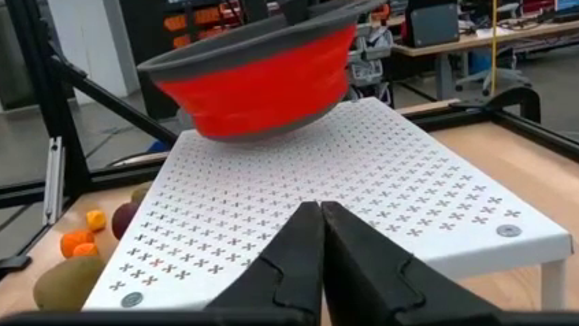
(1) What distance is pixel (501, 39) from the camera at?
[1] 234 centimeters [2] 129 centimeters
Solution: 1
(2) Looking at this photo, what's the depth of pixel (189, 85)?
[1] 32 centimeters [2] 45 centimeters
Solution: 1
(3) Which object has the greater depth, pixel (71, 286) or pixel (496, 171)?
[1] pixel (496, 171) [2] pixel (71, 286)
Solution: 1
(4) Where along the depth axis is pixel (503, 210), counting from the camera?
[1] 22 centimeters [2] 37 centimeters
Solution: 1
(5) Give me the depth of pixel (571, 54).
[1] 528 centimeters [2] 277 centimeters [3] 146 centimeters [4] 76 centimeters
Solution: 1
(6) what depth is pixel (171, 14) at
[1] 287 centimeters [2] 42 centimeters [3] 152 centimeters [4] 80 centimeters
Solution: 1
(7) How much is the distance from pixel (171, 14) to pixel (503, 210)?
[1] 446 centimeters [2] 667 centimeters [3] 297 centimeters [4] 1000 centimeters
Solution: 3
